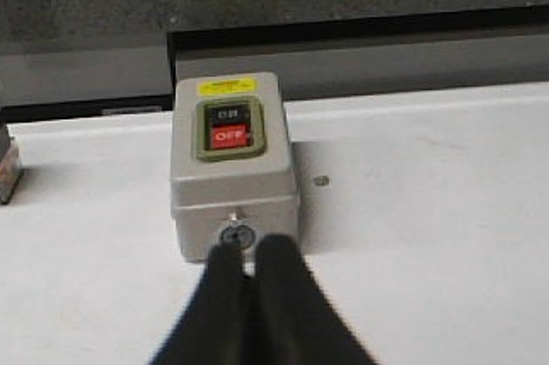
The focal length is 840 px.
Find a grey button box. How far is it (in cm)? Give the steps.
Position in the image: (236, 164)
Opposite edges: (171, 171), (293, 161)
Span in pixels = √((293 − 171)² + (171 − 161)²) = 122 px
Real span ≈ 5.6 cm
Depth = focal length × real span ÷ span in pixels = 840 × 5.6 ÷ 122 = 38.6 cm
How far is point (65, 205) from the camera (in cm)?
44.9
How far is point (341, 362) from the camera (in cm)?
8.1
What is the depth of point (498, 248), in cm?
39.2
